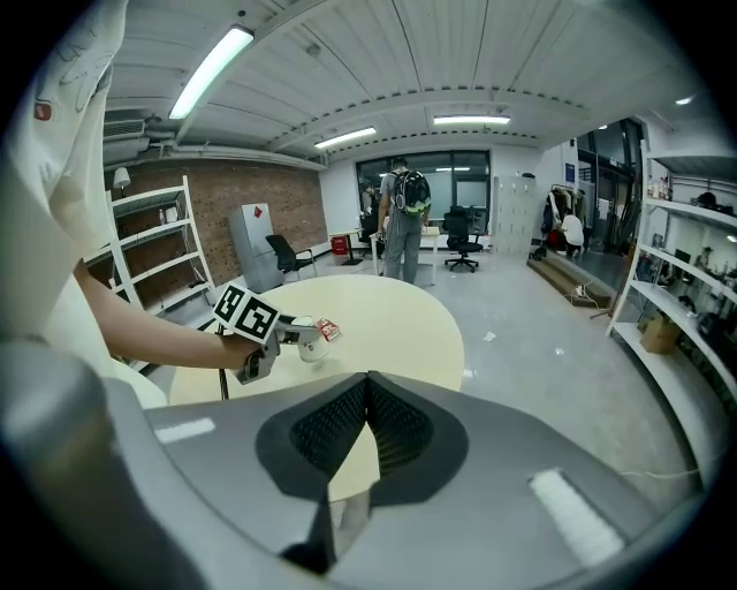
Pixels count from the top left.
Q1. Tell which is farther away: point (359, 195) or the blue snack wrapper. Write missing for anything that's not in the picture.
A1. missing

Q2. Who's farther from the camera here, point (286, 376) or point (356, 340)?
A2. point (356, 340)

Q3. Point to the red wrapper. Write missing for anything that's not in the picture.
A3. (329, 330)

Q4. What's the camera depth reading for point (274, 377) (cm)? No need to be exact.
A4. 37

